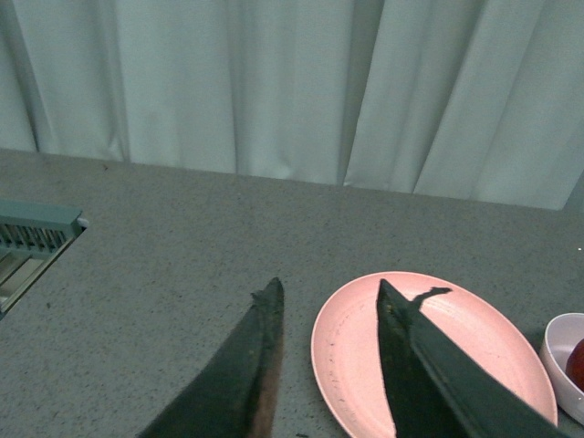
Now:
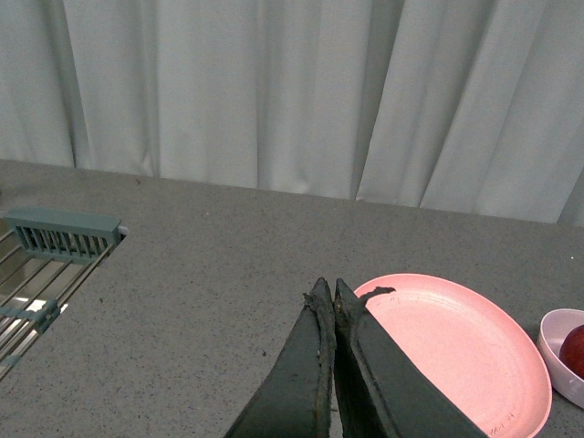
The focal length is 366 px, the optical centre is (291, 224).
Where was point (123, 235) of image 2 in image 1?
[83, 228]
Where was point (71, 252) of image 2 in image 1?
[30, 246]
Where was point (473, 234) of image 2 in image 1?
[470, 223]
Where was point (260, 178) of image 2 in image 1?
[239, 162]
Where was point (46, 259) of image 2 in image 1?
[2, 254]
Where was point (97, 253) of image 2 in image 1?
[56, 247]
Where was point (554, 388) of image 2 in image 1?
[559, 406]
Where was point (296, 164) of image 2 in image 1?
[277, 147]
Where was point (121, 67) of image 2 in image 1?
[77, 37]
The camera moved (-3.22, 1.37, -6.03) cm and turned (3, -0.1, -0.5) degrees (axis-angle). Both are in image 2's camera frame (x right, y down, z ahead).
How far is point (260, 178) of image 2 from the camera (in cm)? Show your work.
In image 1: (239, 162)
Lens distortion: small
Without the rotation = (239, 162) rotated by (-3, 0.1, 0.5) degrees = (240, 181)
Shift in x = 240 - 260 = -20 px
Pixels from centre = 240 - 291 = -51 px
Depth = (focal length * move right - pixels from centre * move ahead) / shift = (366 * (-3.22) - (-51) * (-6.03)) / (-20) = (-1178.52 - 307.53) / (-20) = -1486.05 / (-20) = 74.3 cm
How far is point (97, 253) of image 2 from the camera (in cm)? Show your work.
In image 1: (56, 247)
Lens distortion: small
Without the rotation = (56, 247) rotated by (-3, 0.1, 0.5) degrees = (56, 264)
Shift in x = 56 - 97 = -41 px
Pixels from centre = 56 - 291 = -235 px
Depth = (focal length * move right - pixels from centre * move ahead) / shift = (366 * (-3.22) - (-235) * (-6.03)) / (-41) = (-1178.52 - 1417.05) / (-41) = -2595.57 / (-41) = 63.3 cm
